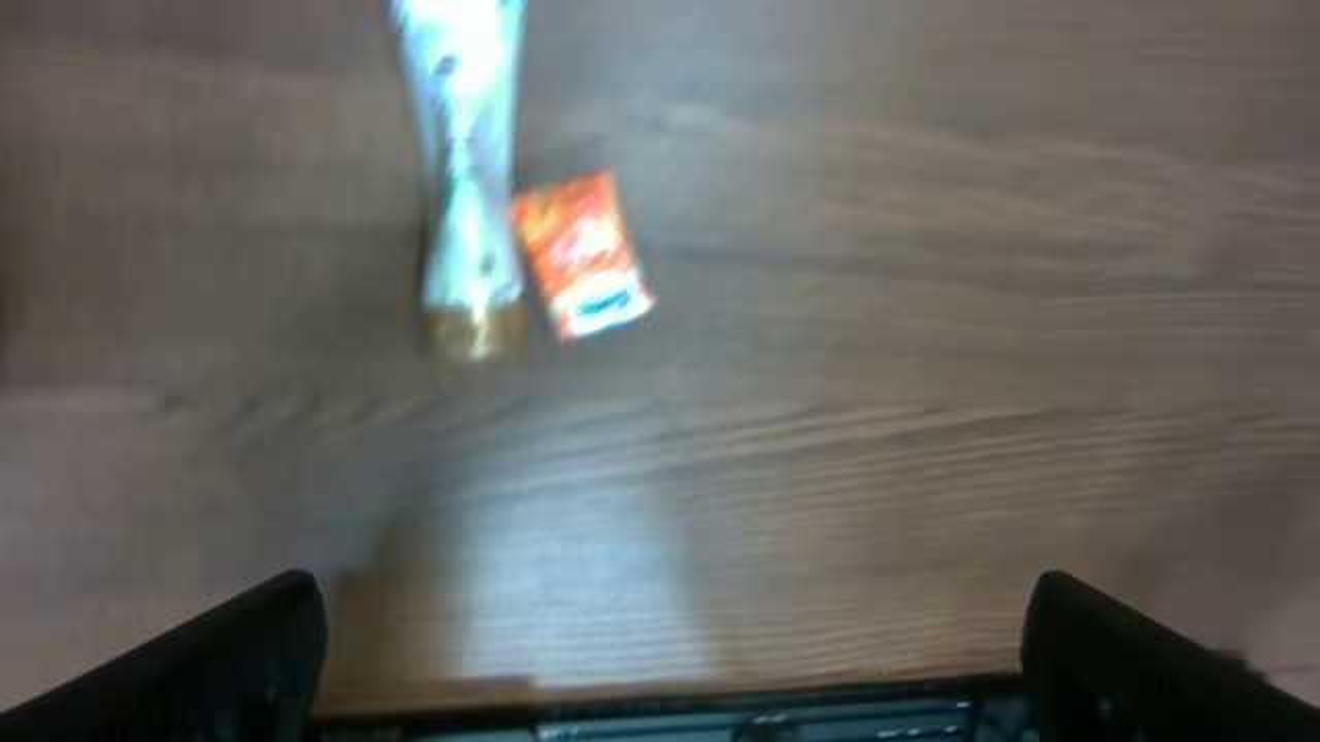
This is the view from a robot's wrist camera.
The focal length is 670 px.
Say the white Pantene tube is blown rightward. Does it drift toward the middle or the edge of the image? the middle
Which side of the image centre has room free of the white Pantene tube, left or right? right
